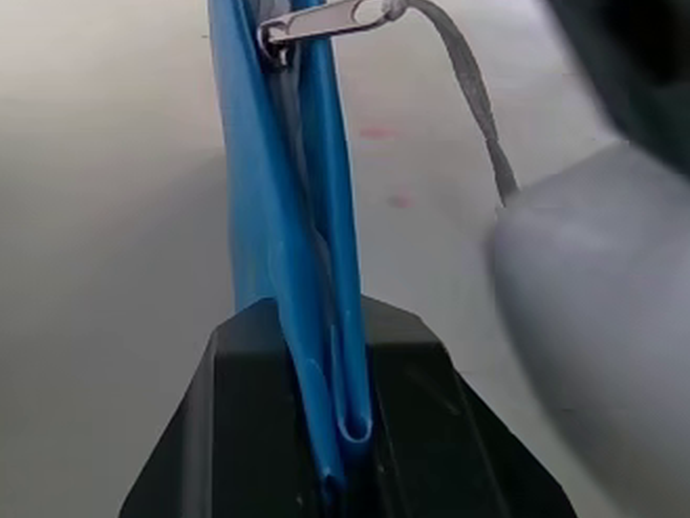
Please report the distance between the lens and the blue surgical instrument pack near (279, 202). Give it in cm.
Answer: 8.6
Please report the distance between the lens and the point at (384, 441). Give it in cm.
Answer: 6.7
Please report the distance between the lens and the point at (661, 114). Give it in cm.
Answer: 8.0
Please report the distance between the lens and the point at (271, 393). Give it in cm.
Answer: 7.0
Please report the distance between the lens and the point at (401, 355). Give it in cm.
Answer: 7.5
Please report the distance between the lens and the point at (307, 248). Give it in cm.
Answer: 8.1
